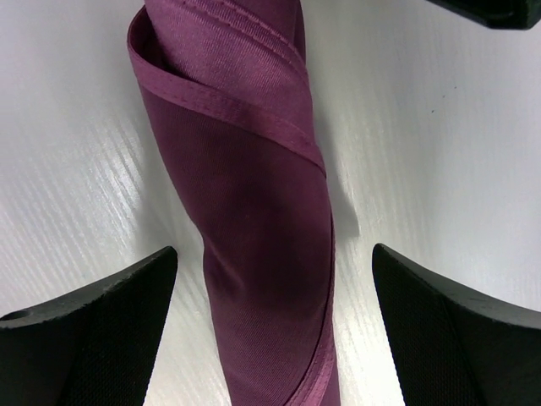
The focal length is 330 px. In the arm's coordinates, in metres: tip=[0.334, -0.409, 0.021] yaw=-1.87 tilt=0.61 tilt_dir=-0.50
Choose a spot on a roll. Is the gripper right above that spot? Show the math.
Roll: at (254, 212)
Going straight down, the gripper lands at: (271, 245)
Error right in the picture ≈ -0.009 m
Error up in the picture ≈ 0.026 m
Picture right, in the arm's axes = (cos(yaw), sin(yaw)) = (cos(-1.87), sin(-1.87)) = (-0.295, -0.956)
Picture up, in the arm's axes = (-sin(yaw), cos(yaw)) = (0.956, -0.295)
Move = error right × picture right + error up × picture up = -0.009 × (-0.295, -0.956) + 0.026 × (0.956, -0.295) = (0.028, 0.001) m
Target = tip + move = (0.334, -0.409) + (0.028, 0.001) = (0.362, -0.408) m
Distance to move = √(0.028² + 0.001²) = 0.028 m
Lined up (within 0.02 m)? 0.028 ≥ 0.02, so no
